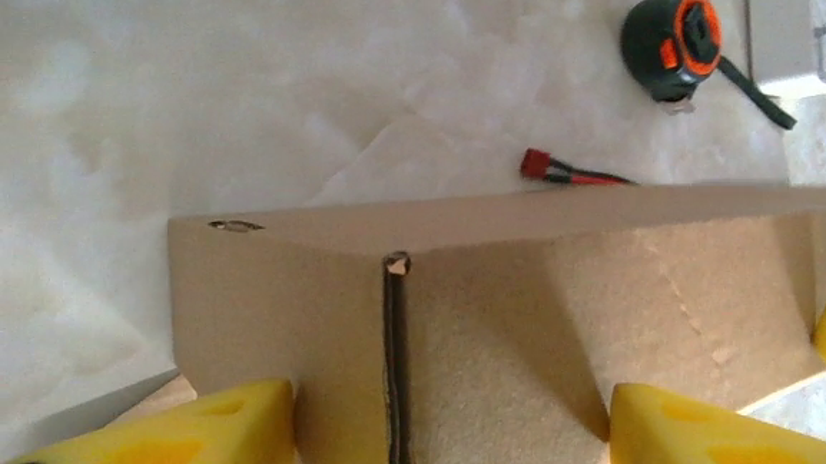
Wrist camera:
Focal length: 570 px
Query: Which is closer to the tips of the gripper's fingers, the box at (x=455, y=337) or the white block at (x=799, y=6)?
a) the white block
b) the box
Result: b
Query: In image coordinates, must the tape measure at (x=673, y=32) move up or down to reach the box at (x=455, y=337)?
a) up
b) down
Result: b
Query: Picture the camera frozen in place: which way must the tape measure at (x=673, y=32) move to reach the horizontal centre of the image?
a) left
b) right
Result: a
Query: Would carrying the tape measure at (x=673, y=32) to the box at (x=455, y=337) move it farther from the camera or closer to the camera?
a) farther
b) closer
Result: b
